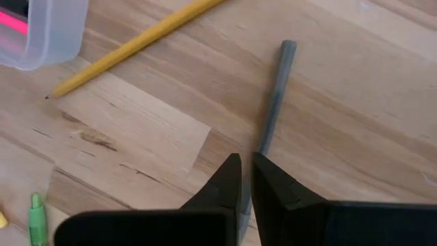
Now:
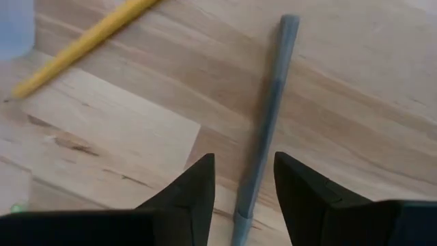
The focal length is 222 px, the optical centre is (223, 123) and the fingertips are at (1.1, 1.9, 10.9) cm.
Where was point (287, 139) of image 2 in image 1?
[284, 144]
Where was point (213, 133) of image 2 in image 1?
[220, 136]
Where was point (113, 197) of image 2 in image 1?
[126, 191]
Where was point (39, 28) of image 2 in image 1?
[85, 39]
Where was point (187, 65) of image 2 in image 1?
[202, 76]
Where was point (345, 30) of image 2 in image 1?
[333, 55]
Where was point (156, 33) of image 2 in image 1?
[180, 49]
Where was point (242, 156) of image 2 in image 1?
[244, 157]
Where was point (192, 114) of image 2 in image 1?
[204, 118]
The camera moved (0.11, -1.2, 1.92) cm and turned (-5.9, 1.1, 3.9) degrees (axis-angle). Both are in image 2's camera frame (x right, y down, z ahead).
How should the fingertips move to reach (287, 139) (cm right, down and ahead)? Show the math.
Match in image 1: (284, 144)
Lens distortion: small
Without the rotation = (284, 144) rotated by (5.9, -1.1, -3.9) degrees = (280, 117)
Parallax in y = 117 - 139 = -22 px
Pixels from centre = 117 - 123 = -6 px
Depth = (focal length × move down - pixels from centre × move ahead) / parallax = (222 × (-1.2) - (-6) × 1.92) / (-22) = (-266.4 - (-11.52)) / (-22) = -254.88 / (-22) = 11.6 cm
Right of the camera = (x - centre x) × depth / focal length = (287 - 223) × 11.6 / 222 = 3.3 cm
Down from the camera = (y - centre y) × depth / focal length = (139 - 123) × 11.6 / 222 = 0.8 cm
From the fingertips = (right, down, depth) - fingertips = (3.3, 0.8, 11.6) - (1.1, 1.9, 10.9) = (2.2, -1.1, 0.7) cm
Between the fingers? maybe
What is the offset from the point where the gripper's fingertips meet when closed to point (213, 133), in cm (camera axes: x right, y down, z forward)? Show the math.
Match in image 1: (220, 136)
Lens distortion: small
Without the rotation = (220, 136) rotated by (5.9, -1.1, -3.9) degrees = (216, 113)
Parallax in y = 113 - 133 = -20 px
Pixels from centre = 113 - 123 = -10 px
Depth = (focal length × move down - pixels from centre × move ahead) / parallax = (222 × (-1.2) - (-10) × 1.92) / (-20) = (-266.4 - (-19.2)) / (-20) = -247.2 / (-20) = 12.4 cm
Right of the camera = (x - centre x) × depth / focal length = (213 - 223) × 12.4 / 222 = -0.6 cm
Down from the camera = (y - centre y) × depth / focal length = (133 - 123) × 12.4 / 222 = 0.6 cm
From the fingertips = (right, down, depth) - fingertips = (-0.6, 0.6, 12.4) - (1.1, 1.9, 10.9) = (-1.7, -1.3, 1.5) cm
Between the fingers? no
